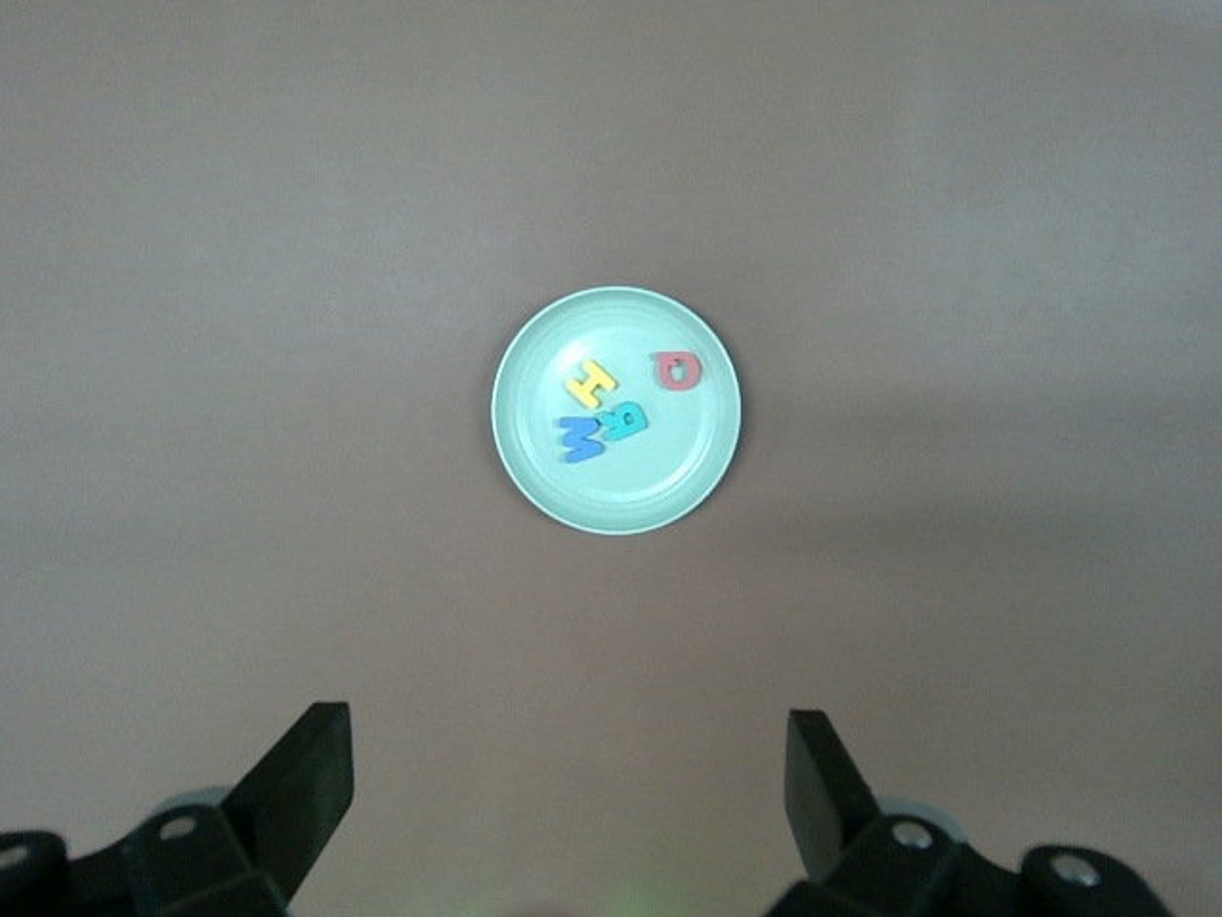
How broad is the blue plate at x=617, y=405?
approximately 7.9 inches
